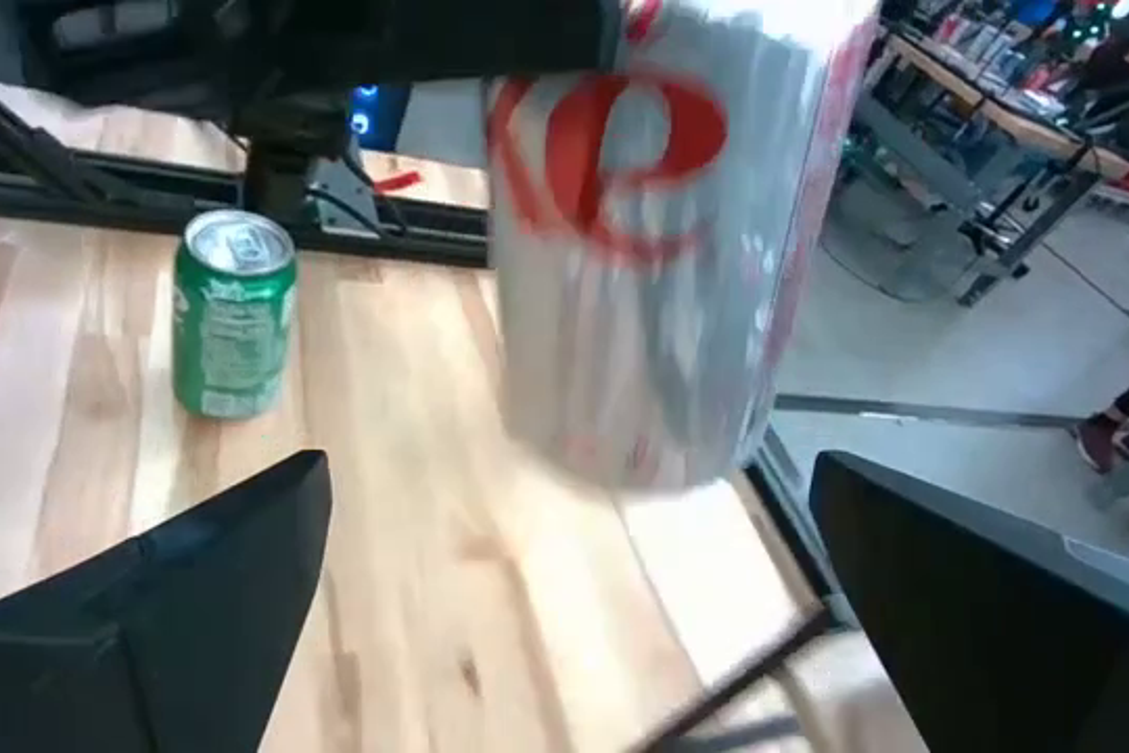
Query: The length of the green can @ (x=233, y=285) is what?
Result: 12.3 cm
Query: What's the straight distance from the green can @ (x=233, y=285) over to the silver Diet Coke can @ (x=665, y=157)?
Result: 30.4 cm
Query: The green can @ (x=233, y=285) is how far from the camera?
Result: 35.1 cm
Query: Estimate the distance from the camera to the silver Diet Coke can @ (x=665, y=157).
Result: 10.1 cm
